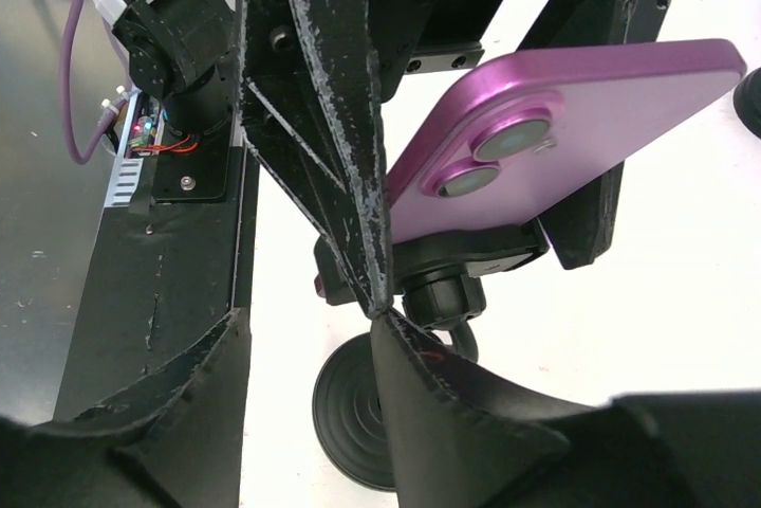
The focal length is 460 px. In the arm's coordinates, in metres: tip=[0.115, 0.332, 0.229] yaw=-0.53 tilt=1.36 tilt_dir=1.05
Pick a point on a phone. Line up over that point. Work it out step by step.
Phone: pixel (552, 111)
Going straight down, the gripper lands at: (326, 413)
Offset right in the picture ≈ 0.056 m
Offset up in the picture ≈ 0.021 m
Picture right, in the arm's axes = (cos(yaw), sin(yaw)) = (cos(-0.53), sin(-0.53)) = (0.863, -0.506)
Picture up, in the arm's axes = (-sin(yaw), cos(yaw)) = (0.506, 0.863)
Move = offset right × picture right + offset up × picture up = 0.056 × (0.863, -0.506) + 0.021 × (0.506, 0.863) = (0.059, -0.010) m
New position = tip + move = (0.115, 0.332) + (0.059, -0.010) = (0.174, 0.322) m
Distance to move = √(0.059² + (-0.010)²) = 0.060 m
Already lined up (within 0.02 m)? 0.060 ≥ 0.02, so no
